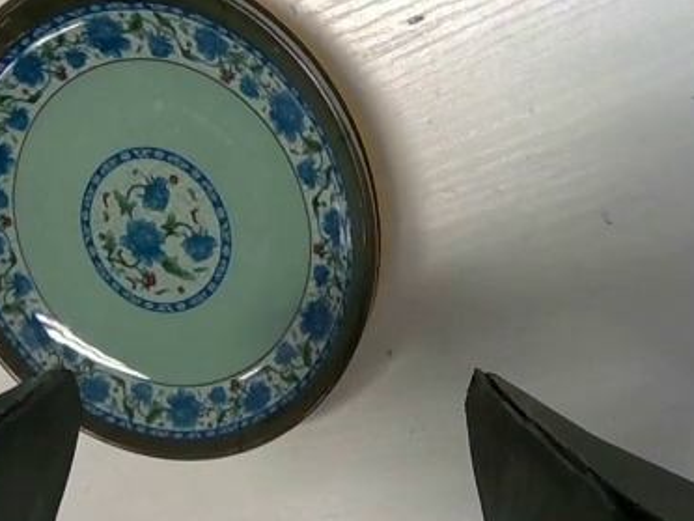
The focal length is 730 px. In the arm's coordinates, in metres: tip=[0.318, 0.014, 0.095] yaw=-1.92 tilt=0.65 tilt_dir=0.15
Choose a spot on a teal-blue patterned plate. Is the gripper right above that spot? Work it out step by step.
Teal-blue patterned plate: pixel (155, 204)
Spot straight below the gripper: (359, 296)
Error right in the picture ≈ -0.069 m
Error up in the picture ≈ 0.020 m
Picture right, in the arm's axes = (cos(yaw), sin(yaw)) = (cos(-1.92), sin(-1.92)) = (-0.342, -0.940)
Picture up, in the arm's axes = (-sin(yaw), cos(yaw)) = (0.940, -0.342)
Move = error right × picture right + error up × picture up = -0.069 × (-0.342, -0.940) + 0.020 × (0.940, -0.342) = (0.042, 0.058) m
Goal = tip + move = (0.318, 0.014) + (0.042, 0.058) = (0.360, 0.072) m
Distance to move = √(0.042² + 0.058²) = 0.072 m
Lined up (within 0.02 m)? 0.072 ≥ 0.02, so no
